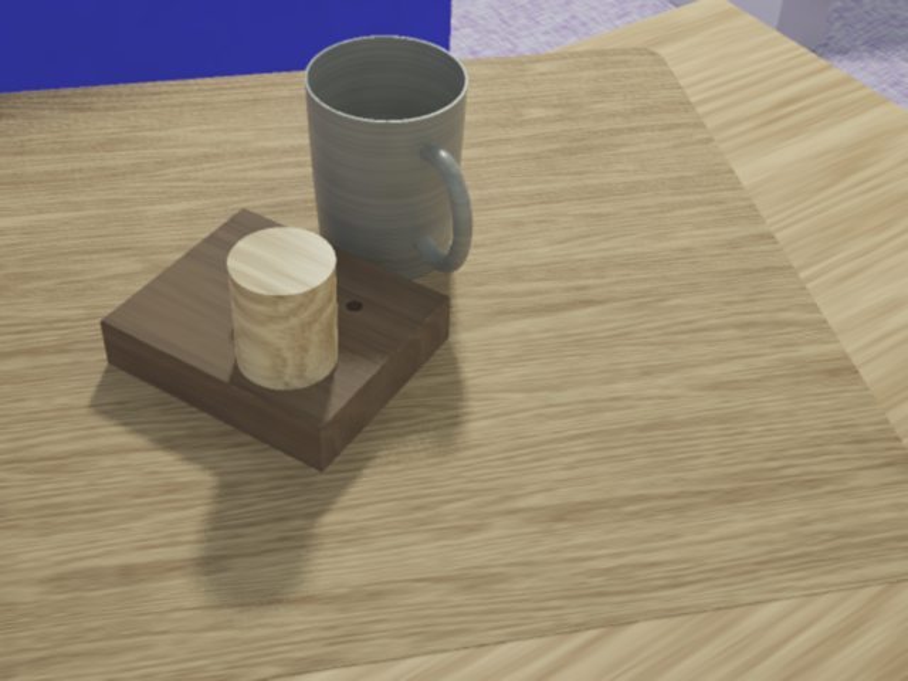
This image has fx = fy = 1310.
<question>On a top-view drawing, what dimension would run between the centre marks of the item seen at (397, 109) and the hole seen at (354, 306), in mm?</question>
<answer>87</answer>
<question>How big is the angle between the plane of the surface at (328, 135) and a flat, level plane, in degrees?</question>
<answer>88</answer>
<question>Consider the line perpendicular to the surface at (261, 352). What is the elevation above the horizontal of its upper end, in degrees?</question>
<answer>0</answer>
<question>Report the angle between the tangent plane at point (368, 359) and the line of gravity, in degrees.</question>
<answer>90</answer>
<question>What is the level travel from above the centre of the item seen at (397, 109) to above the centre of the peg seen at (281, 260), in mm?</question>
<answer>129</answer>
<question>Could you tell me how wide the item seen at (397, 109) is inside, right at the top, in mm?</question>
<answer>79</answer>
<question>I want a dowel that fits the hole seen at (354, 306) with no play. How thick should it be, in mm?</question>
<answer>8</answer>
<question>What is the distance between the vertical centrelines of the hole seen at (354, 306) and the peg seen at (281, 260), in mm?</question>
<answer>46</answer>
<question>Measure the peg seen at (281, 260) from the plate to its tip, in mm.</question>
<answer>56</answer>
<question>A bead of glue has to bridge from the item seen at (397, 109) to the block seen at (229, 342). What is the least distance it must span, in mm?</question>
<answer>10</answer>
